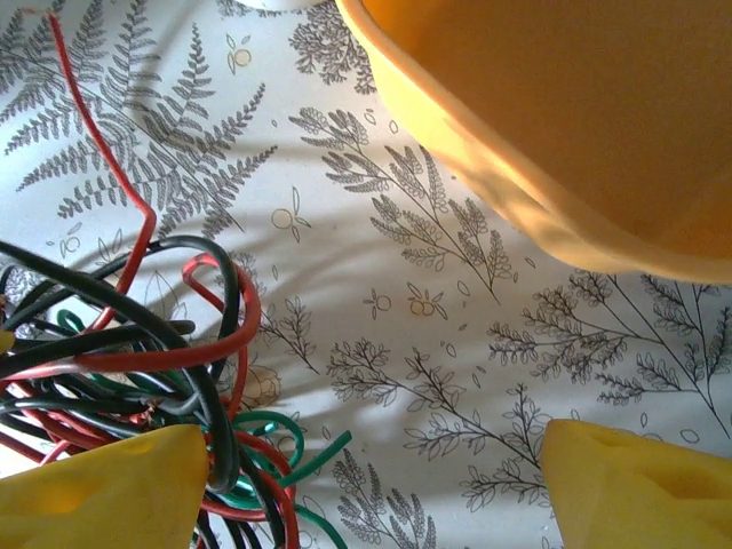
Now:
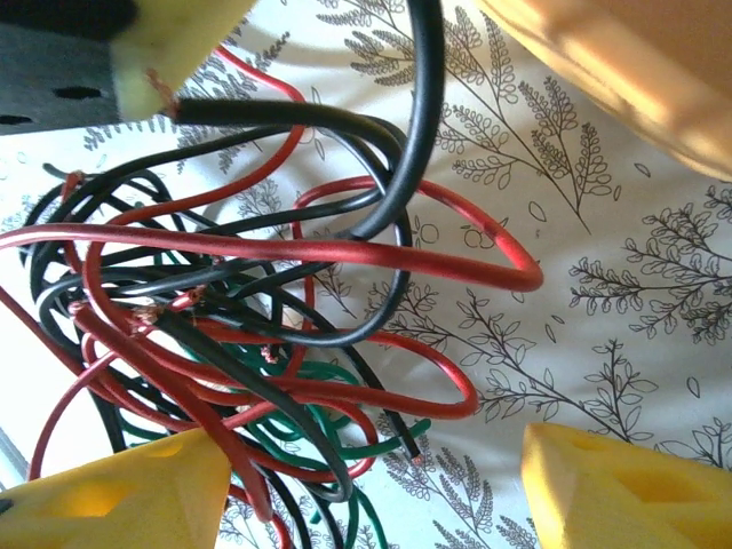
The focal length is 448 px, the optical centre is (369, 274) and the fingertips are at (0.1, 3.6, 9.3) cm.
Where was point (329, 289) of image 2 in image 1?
[296, 349]
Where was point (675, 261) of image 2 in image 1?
[555, 324]
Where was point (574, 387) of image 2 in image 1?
[495, 423]
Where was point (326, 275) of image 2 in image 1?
[294, 336]
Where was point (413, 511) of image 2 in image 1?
out of view
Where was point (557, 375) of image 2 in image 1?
[483, 415]
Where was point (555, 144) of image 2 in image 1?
[473, 242]
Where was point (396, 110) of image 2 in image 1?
[359, 210]
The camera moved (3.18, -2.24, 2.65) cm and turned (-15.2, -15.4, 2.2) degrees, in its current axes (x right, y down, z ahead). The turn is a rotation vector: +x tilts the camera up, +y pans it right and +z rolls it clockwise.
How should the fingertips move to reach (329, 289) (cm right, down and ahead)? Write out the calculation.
Same point in image 1: (296, 349)
Lens distortion: small
Without the rotation = (296, 349) rotated by (15.2, 15.4, -2.2) degrees = (419, 229)
Parallax in x = 419 - 329 = 90 px
Pixels from centre = 419 - 369 = 50 px
Depth = (focal length · move right - pixels from centre · move ahead) / parallax = (448 · 3.18 - 50 · 2.65) / 90 = (1424.64 - 132.5) / 90 = 1292.14 / 90 = 14.4 cm
Right of the camera = (x - centre x) · depth / focal length = (329 - 369) · 14.4 / 448 = -1.3 cm
Down from the camera = (y - centre y) · depth / focal length = (289 - 274) · 14.4 / 448 = 0.5 cm
Offset = (right, down, depth) - fingertips = (-1.3, 0.5, 14.4) - (0.1, 3.6, 9.3) = (-1.4, -3.1, 5.1) cm
Between the fingers? no
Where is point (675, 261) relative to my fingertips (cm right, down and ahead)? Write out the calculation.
Same point in image 1: (555, 324)
Lens distortion: small
Without the rotation = (555, 324) rotated by (15.2, 15.4, -2.2) degrees = (721, 191)
Parallax in y = 191 - 261 = -70 px
Pixels from centre = 191 - 274 = -83 px
Depth = (focal length · move down - pixels from centre · move ahead) / parallax = (448 · (-2.24) - (-83) · 2.65) / (-70) = (-1003.52 - (-219.95)) / (-70) = -783.57 / (-70) = 11.2 cm
Right of the camera = (x - centre x) · depth / focal length = (675 - 369) · 11.2 / 448 = 7.6 cm
Down from the camera = (y - centre y) · depth / focal length = (261 - 274) · 11.2 / 448 = -0.3 cm
Offset = (right, down, depth) - fingertips = (7.6, -0.3, 11.2) - (0.1, 3.6, 9.3) = (7.5, -3.9, 1.9) cm
Between the fingers? no
